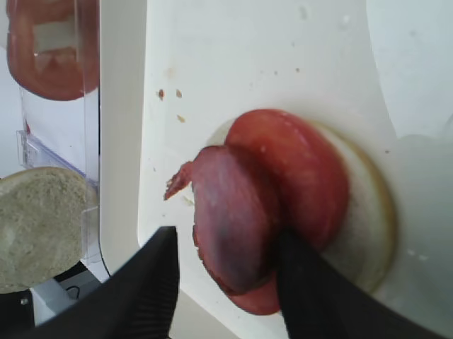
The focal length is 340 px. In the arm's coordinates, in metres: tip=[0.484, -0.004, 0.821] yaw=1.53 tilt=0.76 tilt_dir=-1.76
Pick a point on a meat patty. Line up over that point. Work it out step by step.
Meat patty: at (231, 219)
Going straight down, the gripper lands at: (232, 251)
Gap right in the picture ≈ -0.001 m
Gap up in the picture ≈ 0.011 m
Picture right, in the arm's axes = (cos(yaw), sin(yaw)) = (cos(1.53), sin(1.53)) = (0.041, 0.999)
Picture up, in the arm's axes = (-sin(yaw), cos(yaw)) = (-0.999, 0.041)
Move = gap right · picture right + gap up · picture up = -0.001 · (0.041, 0.999) + 0.011 · (-0.999, 0.041) = (-0.011, -0.001) m
Goal = tip + move = (0.484, -0.004) + (-0.011, -0.001) = (0.473, -0.005) m
Length of the move = √((-0.011)² + (-0.001)²) = 0.011 m
Lined up to begin with (within 0.02 m)? 0.011 < 0.02, so yes
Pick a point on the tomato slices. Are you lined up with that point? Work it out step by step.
Tomato slices: at (308, 177)
Going straight down, the gripper lands at: (232, 251)
Gap right in the picture ≈ 0.015 m
Gap up in the picture ≈ 0.026 m
Picture right, in the arm's axes = (cos(yaw), sin(yaw)) = (cos(1.53), sin(1.53)) = (0.041, 0.999)
Picture up, in the arm's axes = (-sin(yaw), cos(yaw)) = (-0.999, 0.041)
Move = gap right · picture right + gap up · picture up = 0.015 · (0.041, 0.999) + 0.026 · (-0.999, 0.041) = (-0.025, 0.016) m
Goal = tip + move = (0.484, -0.004) + (-0.025, 0.016) = (0.459, 0.012) m
Length of the move = √((-0.025)² + 0.016²) = 0.030 m
Lined up (within 0.02 m)? 0.030 ≥ 0.02, so no
